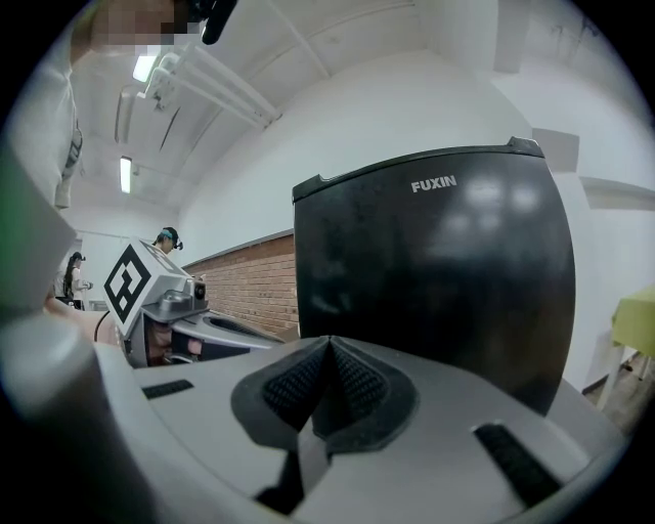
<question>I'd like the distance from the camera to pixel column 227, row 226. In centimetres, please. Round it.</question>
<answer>151</answer>
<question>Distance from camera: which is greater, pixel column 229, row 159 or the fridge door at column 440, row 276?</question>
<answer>pixel column 229, row 159</answer>
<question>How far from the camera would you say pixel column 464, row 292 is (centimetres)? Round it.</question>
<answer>13</answer>
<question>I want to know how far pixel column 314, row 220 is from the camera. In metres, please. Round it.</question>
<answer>0.20</answer>
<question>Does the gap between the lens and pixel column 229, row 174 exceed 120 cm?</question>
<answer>yep</answer>
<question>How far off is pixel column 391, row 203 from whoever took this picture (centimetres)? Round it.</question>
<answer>16</answer>
